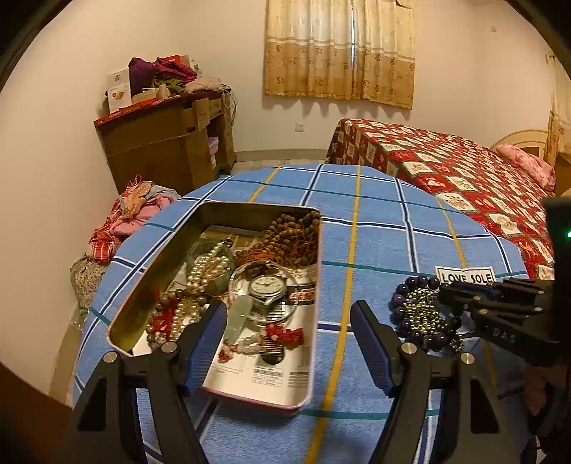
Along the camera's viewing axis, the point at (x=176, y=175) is 104.0 cm out.
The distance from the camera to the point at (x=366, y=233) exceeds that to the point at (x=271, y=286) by 7.8 cm.
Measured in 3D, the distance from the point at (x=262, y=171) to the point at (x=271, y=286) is 28.0 cm.
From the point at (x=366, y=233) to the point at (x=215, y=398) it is 24.6 cm.
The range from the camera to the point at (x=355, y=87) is 158.9 cm.
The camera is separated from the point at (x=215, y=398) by 12.7 cm.
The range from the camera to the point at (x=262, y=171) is 40.5 cm.
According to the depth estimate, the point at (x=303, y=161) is 212.3 cm from the camera.
